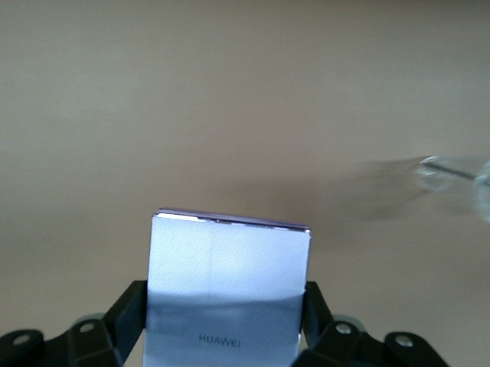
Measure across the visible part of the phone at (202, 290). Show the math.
Real size ≈ 7.1 cm
Endpoints: (148, 287), (302, 297)
Apparent size = √((302 − 148)² + (297 − 287)²) = 154 px
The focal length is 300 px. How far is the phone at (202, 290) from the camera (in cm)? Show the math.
Depth = focal length × real size ÷ apparent size = 300 × 7.1 ÷ 154 = 13.8 cm
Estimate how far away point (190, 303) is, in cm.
13.5
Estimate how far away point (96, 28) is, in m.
0.42
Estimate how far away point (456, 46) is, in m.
0.48
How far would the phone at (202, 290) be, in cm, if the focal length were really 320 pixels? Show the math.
Depth = focal length × real size ÷ apparent size = 320 × 7.1 ÷ 154 = 14.8 cm
